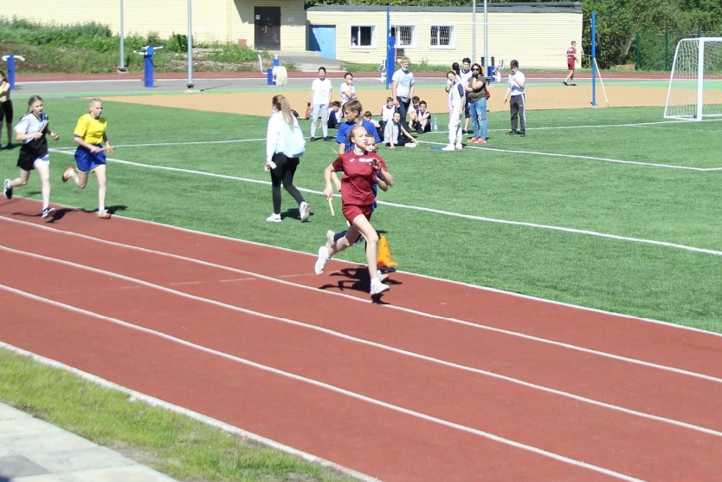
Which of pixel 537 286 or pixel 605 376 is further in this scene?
pixel 537 286

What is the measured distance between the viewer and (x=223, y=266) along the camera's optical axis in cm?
1715

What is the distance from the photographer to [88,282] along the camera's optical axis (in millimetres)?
16250

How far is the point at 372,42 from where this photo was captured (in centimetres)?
7402

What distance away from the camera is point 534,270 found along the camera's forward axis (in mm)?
16719

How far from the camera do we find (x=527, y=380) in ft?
38.4

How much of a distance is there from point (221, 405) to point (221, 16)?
2521 inches

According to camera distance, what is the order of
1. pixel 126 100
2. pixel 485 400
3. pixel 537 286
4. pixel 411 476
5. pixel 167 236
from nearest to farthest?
pixel 411 476 < pixel 485 400 < pixel 537 286 < pixel 167 236 < pixel 126 100

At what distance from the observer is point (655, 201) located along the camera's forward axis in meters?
22.6

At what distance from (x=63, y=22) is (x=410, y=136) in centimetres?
4460

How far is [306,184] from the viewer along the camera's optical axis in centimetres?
2531

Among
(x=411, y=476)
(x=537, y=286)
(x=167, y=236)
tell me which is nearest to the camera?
(x=411, y=476)

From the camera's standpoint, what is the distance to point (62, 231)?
2005 cm

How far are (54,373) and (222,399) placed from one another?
1.51 meters

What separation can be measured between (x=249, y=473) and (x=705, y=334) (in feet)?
19.3

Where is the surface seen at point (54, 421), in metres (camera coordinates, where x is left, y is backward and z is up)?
(2.14, -10.07, -1.26)

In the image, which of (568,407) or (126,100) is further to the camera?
(126,100)

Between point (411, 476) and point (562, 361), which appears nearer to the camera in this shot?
point (411, 476)

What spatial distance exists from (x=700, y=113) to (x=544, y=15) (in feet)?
117

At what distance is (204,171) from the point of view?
2743 cm

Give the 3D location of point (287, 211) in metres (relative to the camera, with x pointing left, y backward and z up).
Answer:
(1.11, -21.71, 0.45)

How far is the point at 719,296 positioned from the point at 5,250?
356 inches

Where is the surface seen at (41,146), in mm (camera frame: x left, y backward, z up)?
(4745, -21383, 1401)
